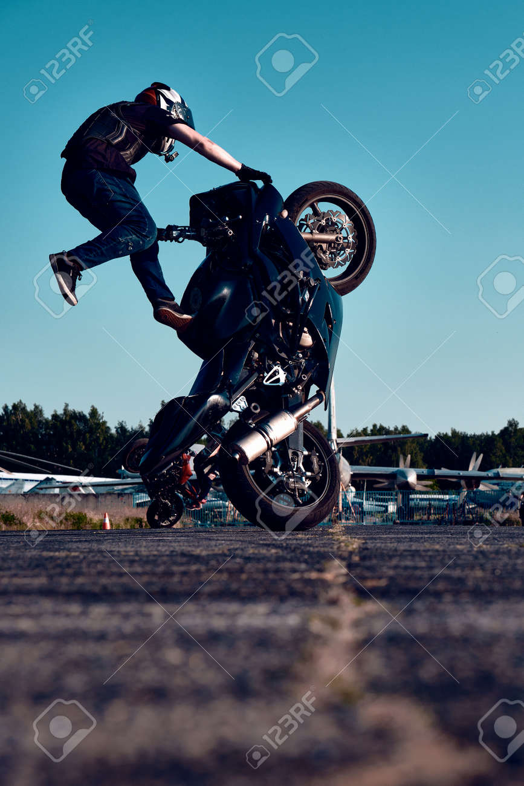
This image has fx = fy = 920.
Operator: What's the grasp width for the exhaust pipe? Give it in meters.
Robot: Approximately 0.12 m
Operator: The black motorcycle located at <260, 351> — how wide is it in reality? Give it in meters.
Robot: Approximately 0.78 m
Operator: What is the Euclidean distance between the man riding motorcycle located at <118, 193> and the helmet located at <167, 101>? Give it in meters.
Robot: Approximately 0.61 m
